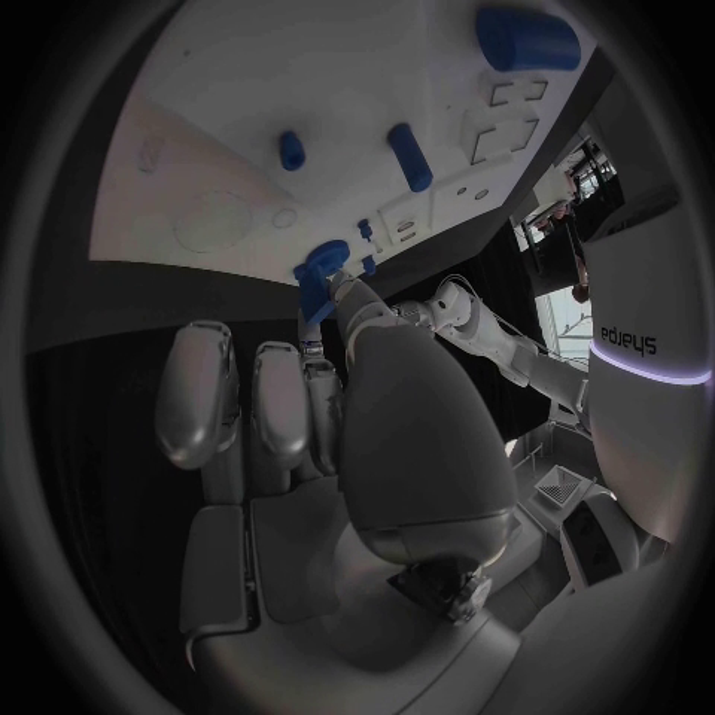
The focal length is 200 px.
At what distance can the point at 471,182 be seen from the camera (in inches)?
7.20

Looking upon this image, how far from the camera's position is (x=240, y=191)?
0.357 feet

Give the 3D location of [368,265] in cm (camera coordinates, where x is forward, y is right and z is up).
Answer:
(32.5, 2.7, 12.3)

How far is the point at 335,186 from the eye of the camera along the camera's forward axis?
5.29 inches

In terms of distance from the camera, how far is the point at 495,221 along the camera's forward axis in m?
0.361

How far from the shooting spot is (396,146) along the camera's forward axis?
100mm

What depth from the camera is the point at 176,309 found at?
0.632 feet

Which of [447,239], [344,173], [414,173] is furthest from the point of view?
[447,239]

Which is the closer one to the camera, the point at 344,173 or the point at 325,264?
the point at 344,173

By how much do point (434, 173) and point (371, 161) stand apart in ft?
0.312

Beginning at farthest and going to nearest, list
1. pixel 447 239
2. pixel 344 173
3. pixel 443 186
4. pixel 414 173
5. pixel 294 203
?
pixel 447 239 → pixel 443 186 → pixel 294 203 → pixel 344 173 → pixel 414 173

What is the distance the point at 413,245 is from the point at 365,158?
0.258m

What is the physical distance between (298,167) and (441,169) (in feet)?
0.535

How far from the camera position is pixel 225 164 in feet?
0.277

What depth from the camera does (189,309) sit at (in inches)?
8.32

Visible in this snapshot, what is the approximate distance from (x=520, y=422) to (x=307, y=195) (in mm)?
1745

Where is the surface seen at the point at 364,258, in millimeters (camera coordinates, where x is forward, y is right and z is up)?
(324, 19, 133)

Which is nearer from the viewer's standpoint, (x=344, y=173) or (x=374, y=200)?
(x=344, y=173)

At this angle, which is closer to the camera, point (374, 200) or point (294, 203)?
point (294, 203)

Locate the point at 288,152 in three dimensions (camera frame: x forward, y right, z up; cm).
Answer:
(7.9, -3.3, 8.4)

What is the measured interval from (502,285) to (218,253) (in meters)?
1.692

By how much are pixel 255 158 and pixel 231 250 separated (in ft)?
0.333

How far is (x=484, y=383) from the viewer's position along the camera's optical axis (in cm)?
128.4
